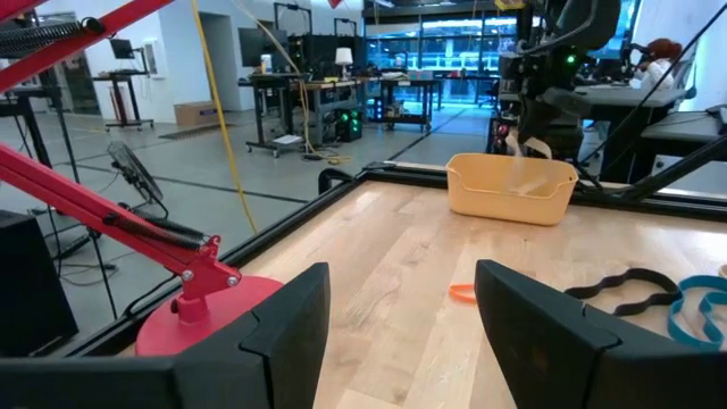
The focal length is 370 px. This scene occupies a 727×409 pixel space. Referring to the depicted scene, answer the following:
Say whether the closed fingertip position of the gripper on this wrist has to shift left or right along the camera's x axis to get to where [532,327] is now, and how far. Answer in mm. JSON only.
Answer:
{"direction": "right", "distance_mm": 24}

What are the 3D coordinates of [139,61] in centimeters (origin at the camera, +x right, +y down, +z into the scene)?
(-316.9, -203.9, 507.8)

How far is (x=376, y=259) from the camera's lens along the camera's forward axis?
1.604 feet

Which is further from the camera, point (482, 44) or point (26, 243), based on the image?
point (482, 44)

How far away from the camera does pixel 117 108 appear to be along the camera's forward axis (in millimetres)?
5071

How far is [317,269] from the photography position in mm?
99

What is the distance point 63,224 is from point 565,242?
3.095m

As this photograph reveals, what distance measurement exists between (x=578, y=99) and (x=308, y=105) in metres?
4.454

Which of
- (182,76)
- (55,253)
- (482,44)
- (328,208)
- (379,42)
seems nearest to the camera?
(328,208)

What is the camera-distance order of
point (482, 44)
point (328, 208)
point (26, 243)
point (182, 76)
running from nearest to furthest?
point (328, 208) < point (26, 243) < point (482, 44) < point (182, 76)

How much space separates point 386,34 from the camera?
192.99 inches

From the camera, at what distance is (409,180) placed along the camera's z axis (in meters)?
0.789

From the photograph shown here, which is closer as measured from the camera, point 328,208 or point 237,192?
point 328,208

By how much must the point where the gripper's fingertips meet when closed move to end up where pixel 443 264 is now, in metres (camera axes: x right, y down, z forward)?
(0.089, 0.053, 0.365)

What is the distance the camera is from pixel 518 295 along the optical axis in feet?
0.265

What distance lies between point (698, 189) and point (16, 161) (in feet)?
3.308

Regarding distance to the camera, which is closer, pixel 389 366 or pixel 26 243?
pixel 389 366

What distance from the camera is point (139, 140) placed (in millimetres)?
5015

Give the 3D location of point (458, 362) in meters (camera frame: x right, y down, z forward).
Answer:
(0.079, 0.134, 0.317)

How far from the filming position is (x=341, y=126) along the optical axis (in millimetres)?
4983

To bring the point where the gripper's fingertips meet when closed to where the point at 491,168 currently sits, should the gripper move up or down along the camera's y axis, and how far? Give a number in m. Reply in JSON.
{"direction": "up", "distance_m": 0.094}

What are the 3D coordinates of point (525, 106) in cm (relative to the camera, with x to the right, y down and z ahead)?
(24.1, -15.5, 55.5)

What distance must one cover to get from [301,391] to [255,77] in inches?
183.65

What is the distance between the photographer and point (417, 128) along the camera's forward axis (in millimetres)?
5126

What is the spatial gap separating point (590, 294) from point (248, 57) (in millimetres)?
4778

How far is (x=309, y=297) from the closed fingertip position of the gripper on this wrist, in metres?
0.036

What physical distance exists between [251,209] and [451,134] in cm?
282.6
